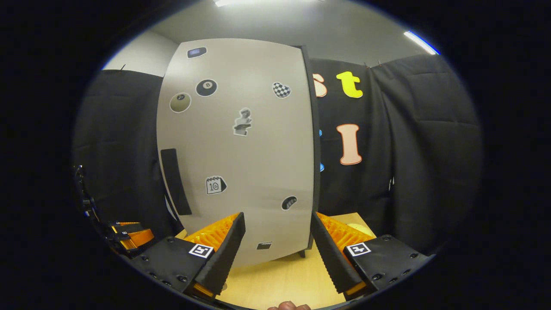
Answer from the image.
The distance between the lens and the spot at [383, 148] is 73.1 cm.
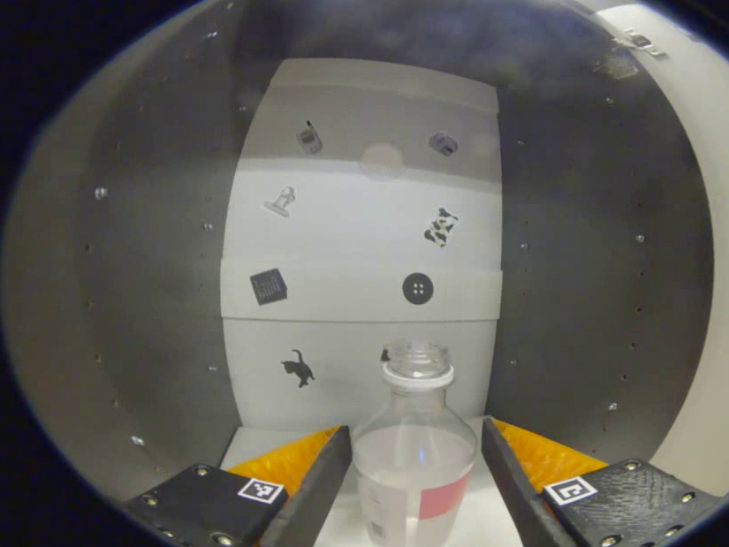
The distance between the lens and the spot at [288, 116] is 33.3 cm.
